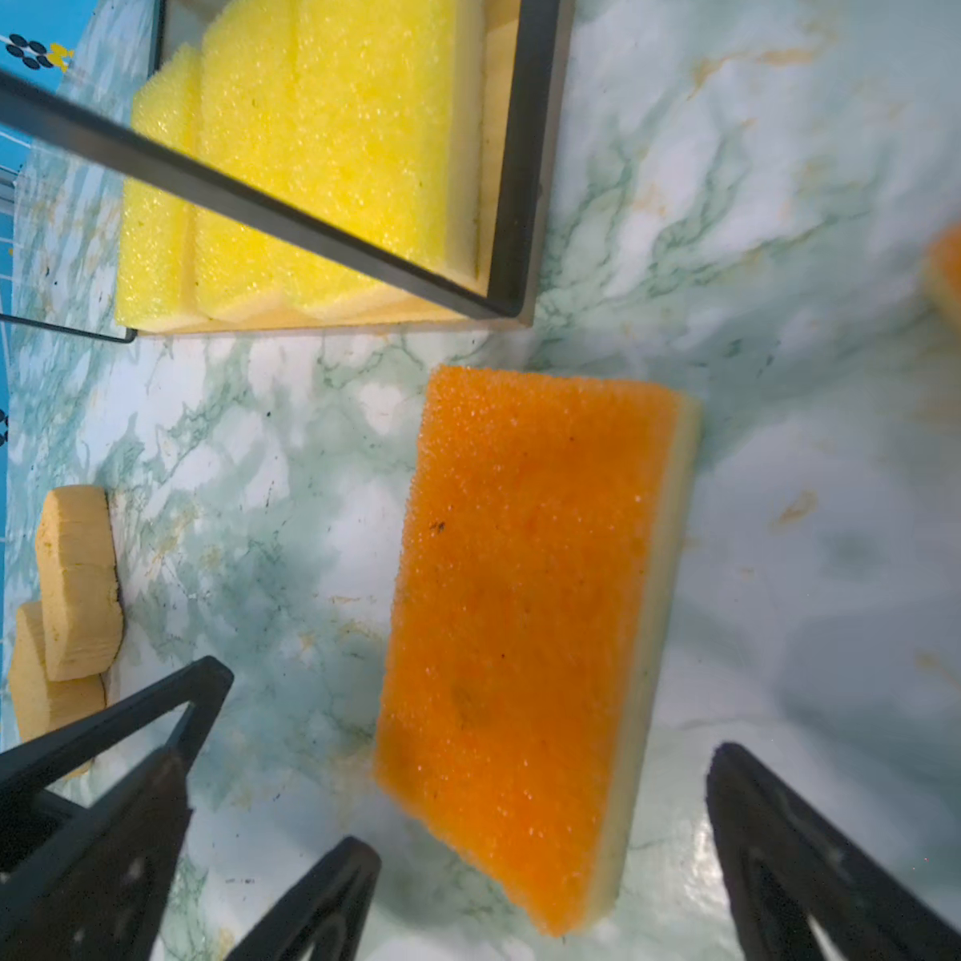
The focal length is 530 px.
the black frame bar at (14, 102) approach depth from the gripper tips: 0.017 metres
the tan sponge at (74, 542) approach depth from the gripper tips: 0.235 metres
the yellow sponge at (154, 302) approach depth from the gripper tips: 0.199 metres
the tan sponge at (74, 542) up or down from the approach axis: down
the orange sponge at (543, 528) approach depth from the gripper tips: 0.042 metres
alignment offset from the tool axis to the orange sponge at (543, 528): right: 0.024 metres, up: 0.020 metres
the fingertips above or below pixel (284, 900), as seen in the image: above
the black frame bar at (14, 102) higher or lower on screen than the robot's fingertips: higher
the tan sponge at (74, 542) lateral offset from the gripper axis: left: 0.241 metres
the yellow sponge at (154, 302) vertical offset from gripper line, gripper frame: up: 0.039 metres
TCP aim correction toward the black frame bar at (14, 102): left: 0.052 metres, up: 0.095 metres
